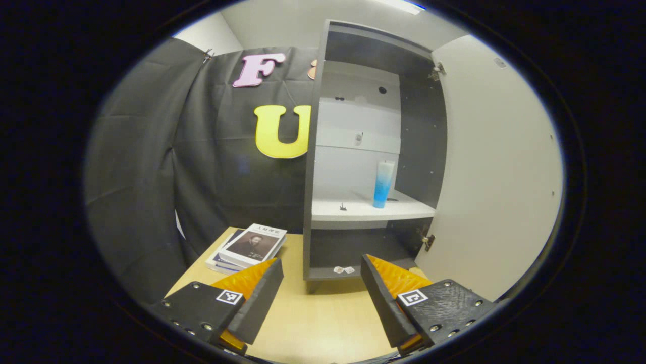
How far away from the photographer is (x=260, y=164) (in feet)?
2.413

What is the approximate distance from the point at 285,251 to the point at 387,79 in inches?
38.22

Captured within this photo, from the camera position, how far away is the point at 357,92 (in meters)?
0.535

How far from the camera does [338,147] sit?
57.2 centimetres

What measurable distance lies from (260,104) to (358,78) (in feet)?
1.663

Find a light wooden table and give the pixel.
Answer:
(312, 323)

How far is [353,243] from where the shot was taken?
0.523 meters

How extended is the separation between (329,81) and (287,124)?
32.0cm

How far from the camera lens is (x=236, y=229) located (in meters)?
0.767

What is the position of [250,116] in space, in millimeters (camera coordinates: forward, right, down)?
(702, -370, -394)

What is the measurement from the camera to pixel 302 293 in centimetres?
41.1

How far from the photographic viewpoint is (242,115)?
2.278 ft

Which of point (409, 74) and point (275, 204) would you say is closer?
point (409, 74)

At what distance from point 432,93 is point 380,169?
36.1 centimetres

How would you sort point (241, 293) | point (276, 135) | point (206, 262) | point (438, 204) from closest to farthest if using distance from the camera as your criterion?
point (241, 293), point (438, 204), point (206, 262), point (276, 135)

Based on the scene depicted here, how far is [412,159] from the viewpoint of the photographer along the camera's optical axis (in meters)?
0.512

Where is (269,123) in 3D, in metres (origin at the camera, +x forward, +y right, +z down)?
(0.710, -0.256, -0.336)

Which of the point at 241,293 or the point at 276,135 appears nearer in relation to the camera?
the point at 241,293
